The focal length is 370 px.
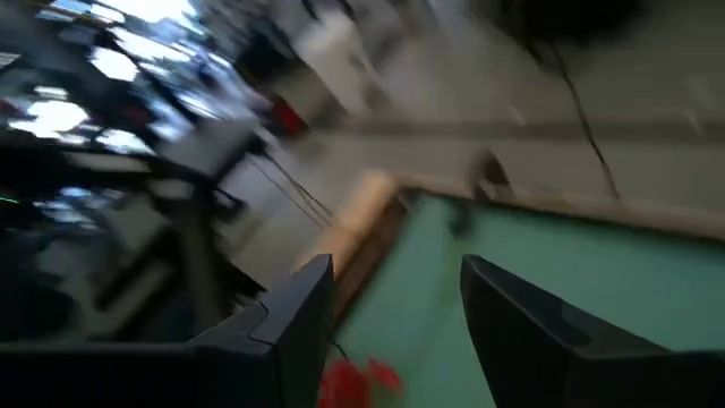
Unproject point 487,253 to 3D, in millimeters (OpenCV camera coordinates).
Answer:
(169, 66, 508)

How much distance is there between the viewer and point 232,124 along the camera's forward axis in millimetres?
1094

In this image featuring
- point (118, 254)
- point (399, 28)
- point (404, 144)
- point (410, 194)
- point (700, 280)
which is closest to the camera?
point (700, 280)

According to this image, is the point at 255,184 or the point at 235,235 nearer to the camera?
the point at 235,235

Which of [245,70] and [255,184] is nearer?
[255,184]

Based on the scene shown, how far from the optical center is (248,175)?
3.46 m

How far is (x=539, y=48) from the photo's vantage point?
230.4 centimetres

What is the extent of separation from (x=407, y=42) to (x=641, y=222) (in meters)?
3.45

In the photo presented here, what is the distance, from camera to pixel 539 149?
1.79m

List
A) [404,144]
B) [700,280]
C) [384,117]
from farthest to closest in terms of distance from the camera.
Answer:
[384,117]
[404,144]
[700,280]

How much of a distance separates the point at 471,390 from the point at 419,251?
0.706 ft

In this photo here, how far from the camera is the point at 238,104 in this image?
3.93 m

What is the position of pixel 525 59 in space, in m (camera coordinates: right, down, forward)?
(1.020, -0.933, 2.337)

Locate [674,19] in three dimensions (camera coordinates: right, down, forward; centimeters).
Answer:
(155.9, -93.6, 184.0)

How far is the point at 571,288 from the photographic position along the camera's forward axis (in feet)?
1.38

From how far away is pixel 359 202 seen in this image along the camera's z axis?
0.73 metres

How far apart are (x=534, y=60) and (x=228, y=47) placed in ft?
9.93

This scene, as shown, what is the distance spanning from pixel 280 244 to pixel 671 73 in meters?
2.27

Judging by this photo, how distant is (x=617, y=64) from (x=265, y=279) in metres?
2.28

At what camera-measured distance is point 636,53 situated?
72.41 inches

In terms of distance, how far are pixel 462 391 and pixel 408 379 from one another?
7.0cm

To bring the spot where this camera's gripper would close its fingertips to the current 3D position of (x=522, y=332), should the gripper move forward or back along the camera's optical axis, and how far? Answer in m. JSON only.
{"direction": "back", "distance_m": 0.037}

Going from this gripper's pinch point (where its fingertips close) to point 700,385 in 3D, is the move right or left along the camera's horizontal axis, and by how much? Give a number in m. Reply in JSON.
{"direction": "right", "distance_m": 0.025}

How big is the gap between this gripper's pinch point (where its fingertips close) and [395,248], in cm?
49.5

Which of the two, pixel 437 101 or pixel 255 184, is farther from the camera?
pixel 255 184

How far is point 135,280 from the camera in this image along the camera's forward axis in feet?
3.08

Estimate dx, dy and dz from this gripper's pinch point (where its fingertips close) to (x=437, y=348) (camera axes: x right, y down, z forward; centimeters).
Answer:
(8.0, 15.9, 34.8)
